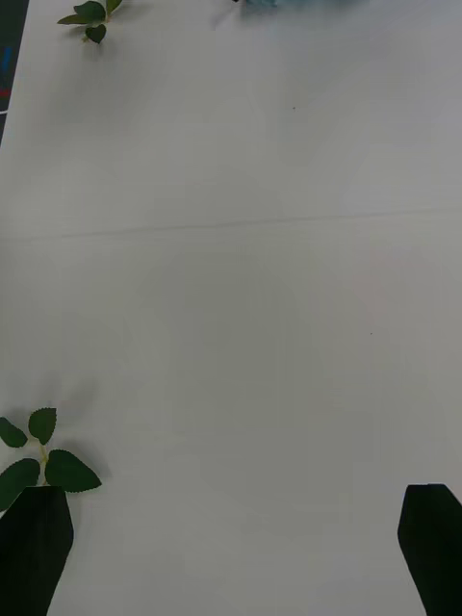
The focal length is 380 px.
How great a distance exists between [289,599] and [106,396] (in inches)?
9.08

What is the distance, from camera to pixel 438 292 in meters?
0.354

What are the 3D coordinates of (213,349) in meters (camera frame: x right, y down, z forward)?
(-0.012, 0.039, 0.363)

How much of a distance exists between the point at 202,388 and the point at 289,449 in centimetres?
9.4

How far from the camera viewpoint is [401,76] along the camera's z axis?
1.419 feet

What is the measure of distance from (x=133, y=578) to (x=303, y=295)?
290mm

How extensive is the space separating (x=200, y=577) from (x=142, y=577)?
0.049 meters

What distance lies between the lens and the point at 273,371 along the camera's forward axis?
1.151ft

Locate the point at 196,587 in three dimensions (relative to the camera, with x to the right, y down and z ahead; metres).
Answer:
(-0.024, 0.228, 0.307)

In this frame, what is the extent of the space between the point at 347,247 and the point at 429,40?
29.0 cm

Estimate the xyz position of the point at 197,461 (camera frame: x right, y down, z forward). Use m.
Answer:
(-0.025, 0.135, 0.335)

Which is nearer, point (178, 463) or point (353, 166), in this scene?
point (178, 463)

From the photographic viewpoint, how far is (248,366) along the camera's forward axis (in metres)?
0.355

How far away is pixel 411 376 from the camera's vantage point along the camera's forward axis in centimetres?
33.5

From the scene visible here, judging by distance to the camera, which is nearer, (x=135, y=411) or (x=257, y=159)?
(x=135, y=411)

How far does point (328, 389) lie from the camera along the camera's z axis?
341 millimetres

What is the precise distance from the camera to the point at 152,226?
41.1 cm

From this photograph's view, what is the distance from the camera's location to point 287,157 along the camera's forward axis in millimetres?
417

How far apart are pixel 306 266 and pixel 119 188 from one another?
0.229m

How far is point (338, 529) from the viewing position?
1.008 feet

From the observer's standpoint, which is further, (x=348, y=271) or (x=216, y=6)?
(x=216, y=6)

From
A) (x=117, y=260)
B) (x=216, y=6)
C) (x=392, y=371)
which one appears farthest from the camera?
(x=216, y=6)

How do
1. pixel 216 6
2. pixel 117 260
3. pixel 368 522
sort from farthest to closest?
1. pixel 216 6
2. pixel 117 260
3. pixel 368 522
